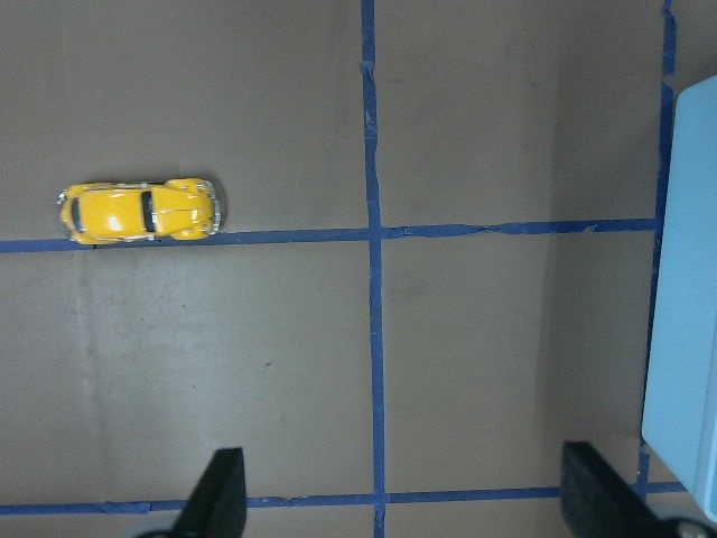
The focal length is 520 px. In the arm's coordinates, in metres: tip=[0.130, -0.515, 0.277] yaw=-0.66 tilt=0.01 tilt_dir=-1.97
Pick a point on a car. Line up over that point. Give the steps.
Car: at (141, 212)
Going straight down, the gripper lands at: (375, 304)
Gap right in the picture ~ -0.179 m
Gap up in the picture ~ 0.082 m
Picture right, in the arm's axes = (cos(yaw), sin(yaw)) = (cos(-0.66), sin(-0.66)) = (0.790, -0.613)
Picture up, in the arm's axes = (-sin(yaw), cos(yaw)) = (0.613, 0.790)
Move = gap right * picture right + gap up * picture up = -0.179 * (0.790, -0.613) + 0.082 * (0.613, 0.790) = (-0.091, 0.175) m
New position = tip + move = (0.130, -0.515) + (-0.091, 0.175) = (0.039, -0.340) m
Length of the move = sqrt((-0.091)**2 + 0.175**2) = 0.197 m
Lined up before moving (within 0.02 m)? 0.197 >= 0.02, so no
